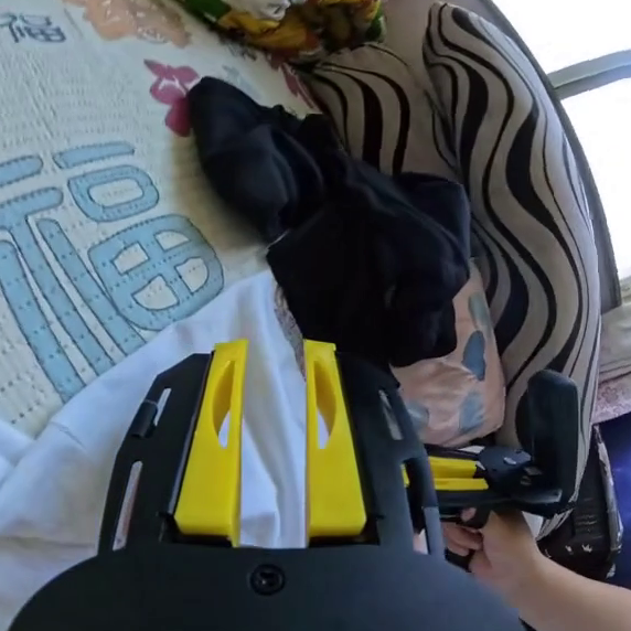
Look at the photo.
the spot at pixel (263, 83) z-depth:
0.43 meters.
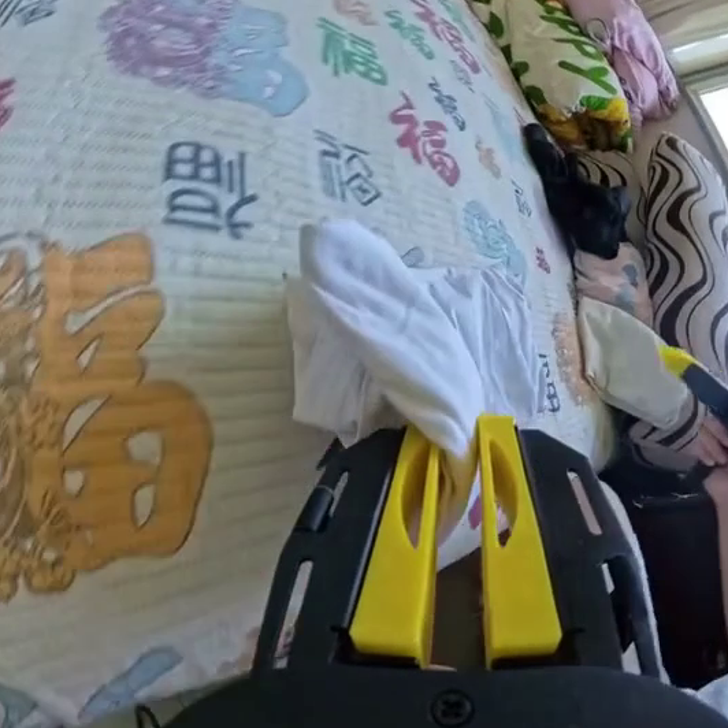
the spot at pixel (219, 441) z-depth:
0.22 meters.
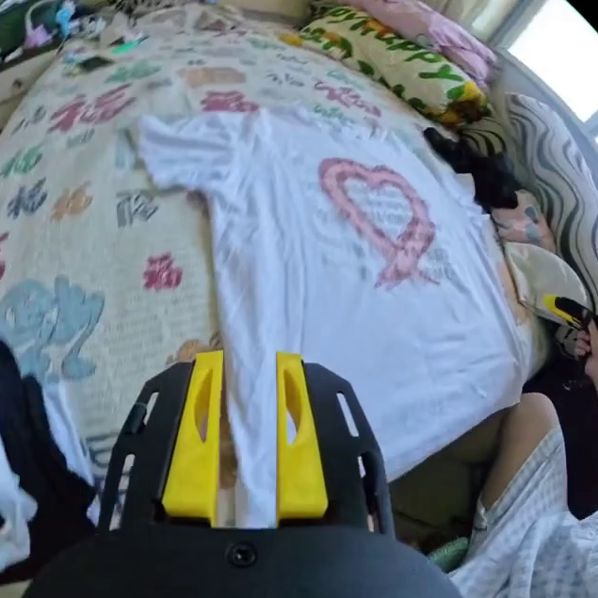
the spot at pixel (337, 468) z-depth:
0.07 meters.
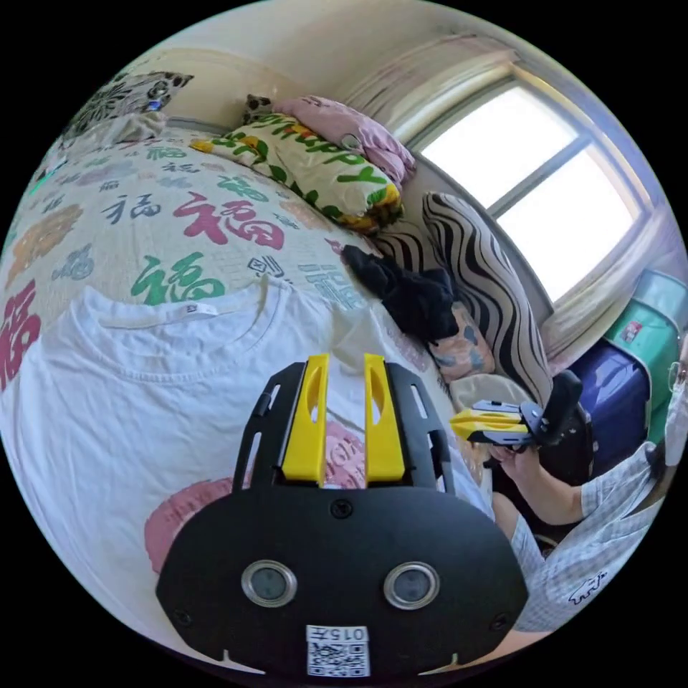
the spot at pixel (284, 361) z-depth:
0.22 meters.
